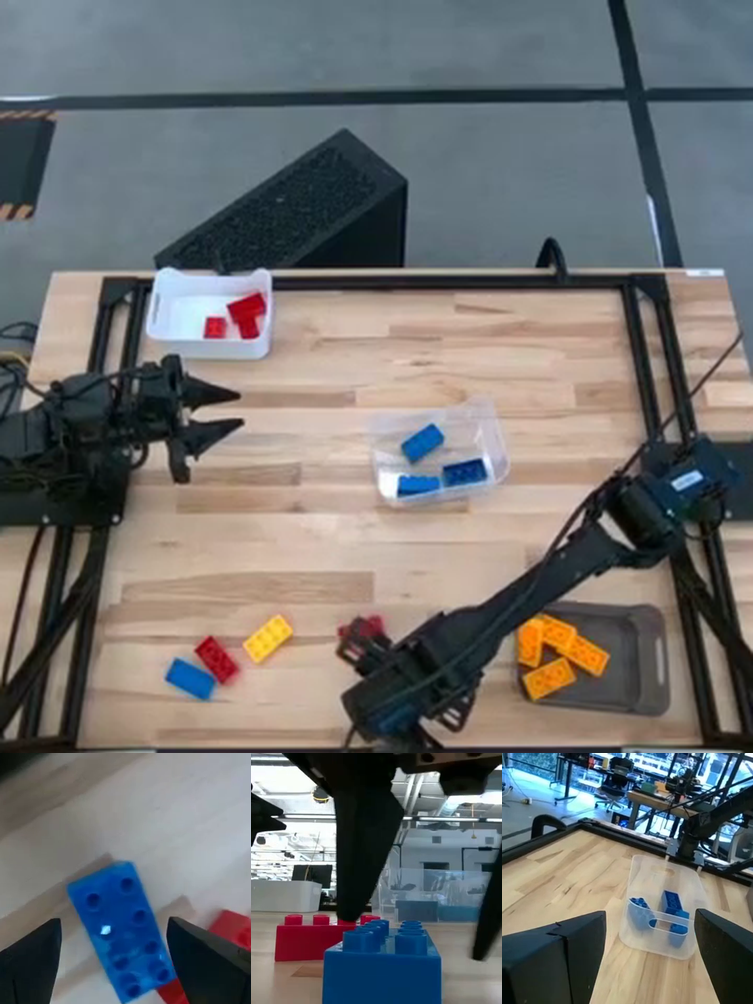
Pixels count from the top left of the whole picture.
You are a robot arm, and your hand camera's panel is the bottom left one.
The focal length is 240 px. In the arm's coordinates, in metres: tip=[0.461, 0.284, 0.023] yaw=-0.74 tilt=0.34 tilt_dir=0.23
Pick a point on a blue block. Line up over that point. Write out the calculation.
Blue block: at (124, 938)
Spot straight below the gripper: (115, 928)
Offset right in the picture ~ 0.005 m
Offset up in the picture ~ -0.004 m
Picture right, in the arm's axes = (cos(yaw), sin(yaw)) = (cos(-0.74), sin(-0.74)) = (0.738, -0.674)
Picture up, in the arm's axes = (-sin(yaw), cos(yaw)) = (0.674, 0.738)
Move = offset right * picture right + offset up * picture up = 0.005 * (0.738, -0.674) + (-0.004) * (0.674, 0.738) = (0.001, -0.006) m
Goal = tip + move = (0.461, 0.284) + (0.001, -0.006) = (0.462, 0.278) m
Distance to move = sqrt(0.001**2 + (-0.006)**2) = 0.006 m
Lined up before the move (within 0.02 m)? 0.006 < 0.02, so yes
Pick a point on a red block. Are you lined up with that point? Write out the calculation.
Red block: at (244, 938)
Spot straight below the gripper: (115, 928)
Offset right in the picture ~ 0.070 m
Offset up in the picture ~ -0.008 m
Picture right, in the arm's axes = (cos(yaw), sin(yaw)) = (cos(-0.74), sin(-0.74)) = (0.738, -0.674)
Picture up, in the arm's axes = (-sin(yaw), cos(yaw)) = (0.674, 0.738)
Move = offset right * picture right + offset up * picture up = 0.070 * (0.738, -0.674) + (-0.008) * (0.674, 0.738) = (0.046, -0.053) m
Goal = tip + move = (0.461, 0.284) + (0.046, -0.053) = (0.507, 0.231) m
Distance to move = sqrt(0.046**2 + (-0.053)**2) = 0.070 m
Lined up (within 0.02 m)? 0.070 >= 0.02, so no
